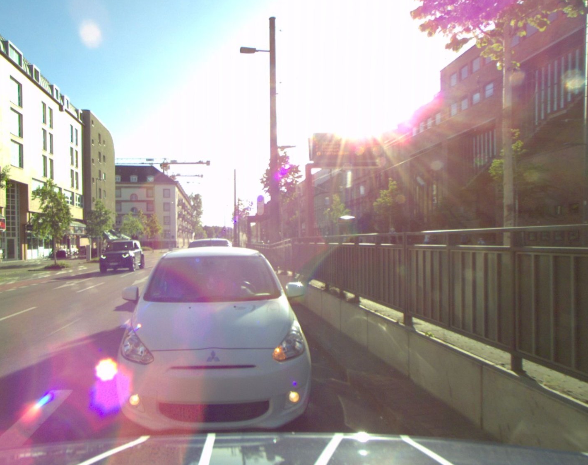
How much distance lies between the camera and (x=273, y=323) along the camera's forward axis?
337 centimetres

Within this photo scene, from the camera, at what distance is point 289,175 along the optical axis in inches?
694

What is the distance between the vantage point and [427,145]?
5280 centimetres

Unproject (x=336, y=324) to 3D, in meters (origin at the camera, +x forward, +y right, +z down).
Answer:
(6.00, 0.57, 1.42)

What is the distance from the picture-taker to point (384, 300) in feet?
15.6

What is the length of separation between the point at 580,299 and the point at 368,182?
229 feet

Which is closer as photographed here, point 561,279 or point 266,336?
point 561,279

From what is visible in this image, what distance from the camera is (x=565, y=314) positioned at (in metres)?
2.49

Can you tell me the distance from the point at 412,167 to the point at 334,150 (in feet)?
165

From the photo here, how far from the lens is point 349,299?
19.3ft

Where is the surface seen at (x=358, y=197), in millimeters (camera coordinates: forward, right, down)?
(74857, 10832, -6298)

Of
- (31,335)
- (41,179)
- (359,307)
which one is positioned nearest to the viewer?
(359,307)

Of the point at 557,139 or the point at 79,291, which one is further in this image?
the point at 557,139

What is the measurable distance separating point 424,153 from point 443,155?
4.35 meters

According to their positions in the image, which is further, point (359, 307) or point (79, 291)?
point (79, 291)

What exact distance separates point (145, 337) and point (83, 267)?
2862 cm

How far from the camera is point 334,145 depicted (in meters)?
9.01

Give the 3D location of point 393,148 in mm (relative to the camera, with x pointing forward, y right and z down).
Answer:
(61866, 13858, -12527)

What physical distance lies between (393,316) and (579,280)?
2.25 metres

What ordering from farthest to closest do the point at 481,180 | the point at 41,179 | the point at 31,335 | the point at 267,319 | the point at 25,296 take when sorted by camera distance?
the point at 481,180 → the point at 41,179 → the point at 25,296 → the point at 31,335 → the point at 267,319

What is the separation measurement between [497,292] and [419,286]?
39.7 inches

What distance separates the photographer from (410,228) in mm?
57108

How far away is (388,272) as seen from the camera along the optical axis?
4682 millimetres
